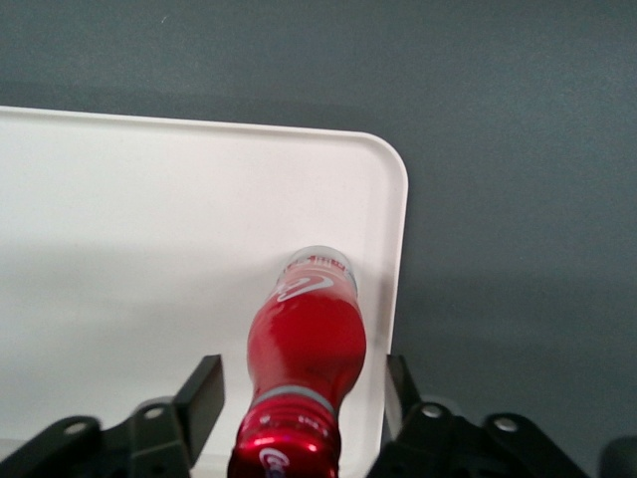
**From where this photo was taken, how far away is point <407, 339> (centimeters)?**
29 centimeters

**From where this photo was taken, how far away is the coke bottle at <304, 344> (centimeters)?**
14 centimeters

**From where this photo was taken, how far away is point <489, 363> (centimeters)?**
29 centimeters

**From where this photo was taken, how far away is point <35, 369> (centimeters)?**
29 centimeters

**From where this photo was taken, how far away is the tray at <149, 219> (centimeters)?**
27 centimeters

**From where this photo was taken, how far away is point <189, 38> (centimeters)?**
26 centimeters

